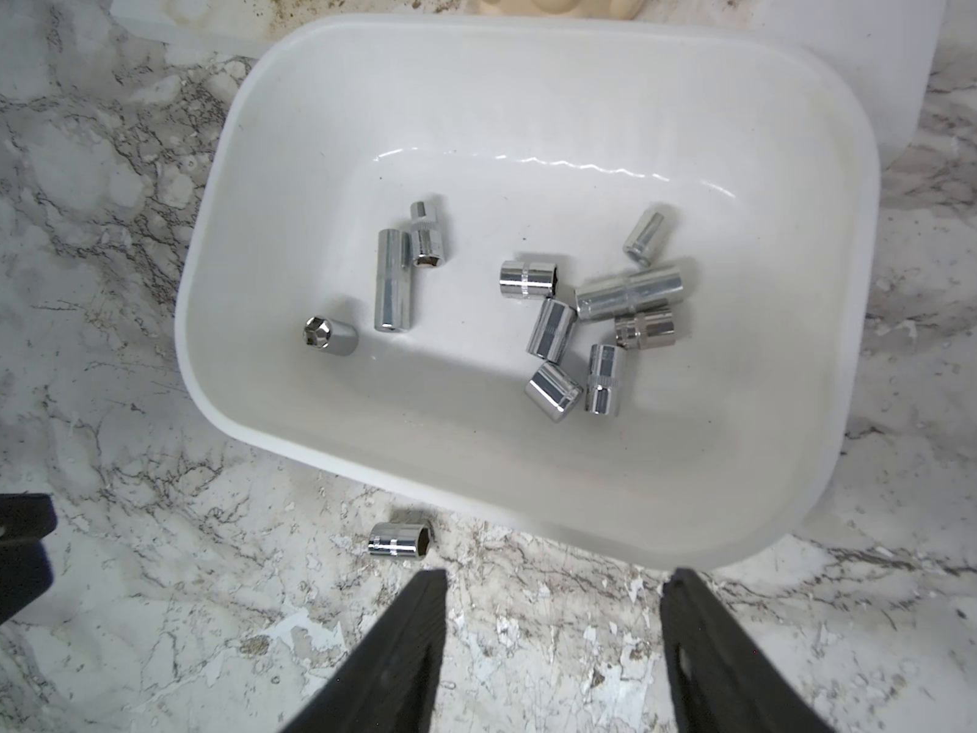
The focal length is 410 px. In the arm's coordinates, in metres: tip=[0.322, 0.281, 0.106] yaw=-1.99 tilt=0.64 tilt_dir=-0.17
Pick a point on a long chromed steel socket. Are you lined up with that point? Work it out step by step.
Long chromed steel socket: at (652, 288)
Where the gripper would land if it went straight down: (564, 555)
Offset right in the image ~ 0.034 m
Offset up in the image ~ 0.095 m
Image right, in the arm's axes = (cos(yaw), sin(yaw)) = (cos(-1.99), sin(-1.99)) = (-0.407, -0.913)
Image up, in the arm's axes = (-sin(yaw), cos(yaw)) = (0.913, -0.407)
Move = offset right * image right + offset up * image up = 0.034 * (-0.407, -0.913) + 0.095 * (0.913, -0.407) = (0.073, -0.070) m
Target = tip + move = (0.322, 0.281) + (0.073, -0.070) = (0.395, 0.211) m
Length of the move = sqrt(0.073**2 + (-0.070)**2) = 0.101 m
Lined up (within 0.02 m)? 0.101 >= 0.02, so no
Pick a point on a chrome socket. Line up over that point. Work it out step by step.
Chrome socket: at (559, 316)
Where the gripper would land if it went straight down: (564, 555)
Offset right in the image ~ -0.008 m
Offset up in the image ~ 0.085 m
Image right, in the arm's axes = (cos(yaw), sin(yaw)) = (cos(-1.99), sin(-1.99)) = (-0.407, -0.913)
Image up, in the arm's axes = (-sin(yaw), cos(yaw)) = (0.913, -0.407)
Move = offset right * image right + offset up * image up = -0.008 * (-0.407, -0.913) + 0.085 * (0.913, -0.407) = (0.081, -0.027) m
Target = tip + move = (0.322, 0.281) + (0.081, -0.027) = (0.403, 0.254) m
Length of the move = sqrt(0.081**2 + (-0.027)**2) = 0.085 m
Already lined up (within 0.02 m)? 0.085 >= 0.02, so no
